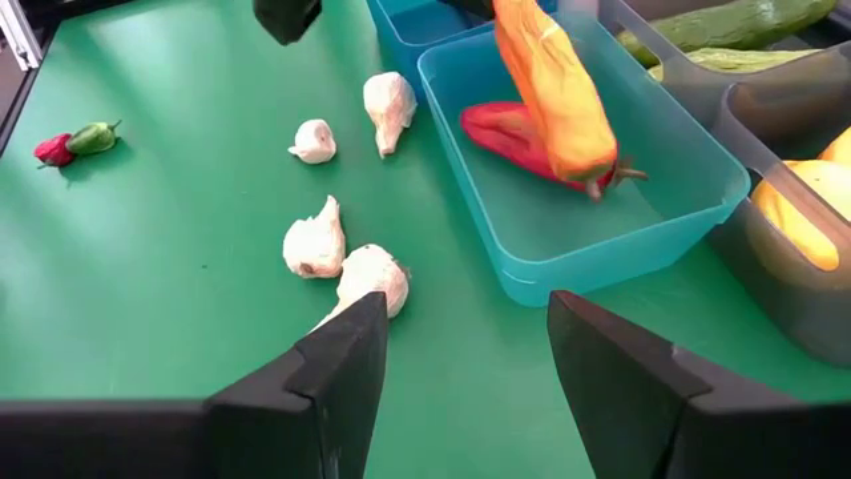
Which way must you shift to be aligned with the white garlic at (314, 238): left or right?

left

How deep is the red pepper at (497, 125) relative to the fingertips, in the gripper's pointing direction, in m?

About 0.216 m along the axis.

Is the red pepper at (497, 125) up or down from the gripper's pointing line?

Move up.

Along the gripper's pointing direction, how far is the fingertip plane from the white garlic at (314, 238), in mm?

The white garlic at (314, 238) is 159 mm ahead.

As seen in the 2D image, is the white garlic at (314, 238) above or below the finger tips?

The white garlic at (314, 238) appears above the finger tips in the 2D image.

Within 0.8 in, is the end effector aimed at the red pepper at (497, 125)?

Nope.

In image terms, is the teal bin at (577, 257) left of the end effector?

Nope.

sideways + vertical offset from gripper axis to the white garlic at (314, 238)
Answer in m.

Go 0.080 m left and 0.039 m down.

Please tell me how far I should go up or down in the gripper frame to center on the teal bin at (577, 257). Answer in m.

Move the gripper 0.022 m down.

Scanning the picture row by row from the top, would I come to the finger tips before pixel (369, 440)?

Yep.

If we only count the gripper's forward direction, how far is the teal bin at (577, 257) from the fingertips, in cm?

About 8.9 cm.

